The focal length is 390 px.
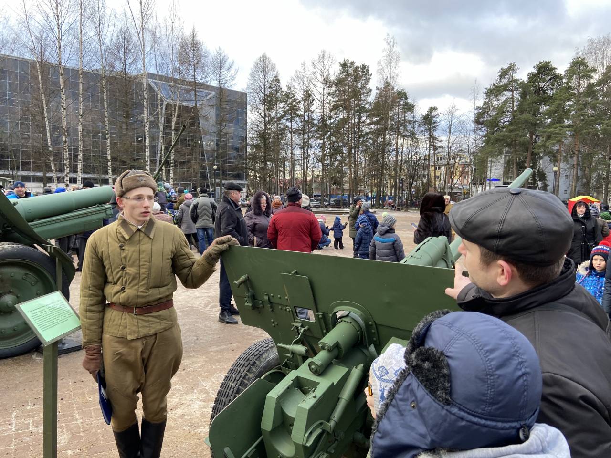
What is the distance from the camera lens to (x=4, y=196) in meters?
3.60

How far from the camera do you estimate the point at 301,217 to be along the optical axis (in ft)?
15.8

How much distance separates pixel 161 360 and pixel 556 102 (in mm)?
31286

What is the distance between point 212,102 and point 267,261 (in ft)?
118

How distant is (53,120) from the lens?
27.1 m

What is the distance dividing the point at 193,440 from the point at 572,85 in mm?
32803

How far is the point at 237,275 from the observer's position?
2396 millimetres

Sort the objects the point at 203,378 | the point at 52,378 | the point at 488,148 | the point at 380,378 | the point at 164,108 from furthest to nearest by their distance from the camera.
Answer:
1. the point at 488,148
2. the point at 164,108
3. the point at 203,378
4. the point at 52,378
5. the point at 380,378

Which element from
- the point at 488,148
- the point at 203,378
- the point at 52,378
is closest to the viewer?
the point at 52,378

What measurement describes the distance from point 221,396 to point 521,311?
6.34 feet

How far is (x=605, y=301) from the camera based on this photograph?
4.15 metres

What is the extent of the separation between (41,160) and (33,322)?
33791 millimetres

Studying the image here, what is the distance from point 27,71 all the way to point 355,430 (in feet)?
120

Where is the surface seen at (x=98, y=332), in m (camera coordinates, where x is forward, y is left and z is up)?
(2.14, 1.14, -0.57)

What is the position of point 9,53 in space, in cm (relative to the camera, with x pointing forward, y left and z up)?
(1873, 1429, 846)

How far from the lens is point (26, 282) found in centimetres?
389

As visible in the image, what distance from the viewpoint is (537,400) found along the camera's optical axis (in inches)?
26.6

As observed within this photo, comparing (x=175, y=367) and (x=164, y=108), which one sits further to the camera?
(x=164, y=108)

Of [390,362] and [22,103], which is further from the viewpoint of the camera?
[22,103]

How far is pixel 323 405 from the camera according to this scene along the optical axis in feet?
5.38

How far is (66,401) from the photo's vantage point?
3160mm

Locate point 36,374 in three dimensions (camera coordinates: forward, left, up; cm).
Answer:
(364, 252, -137)

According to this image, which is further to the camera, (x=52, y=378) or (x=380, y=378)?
(x=52, y=378)
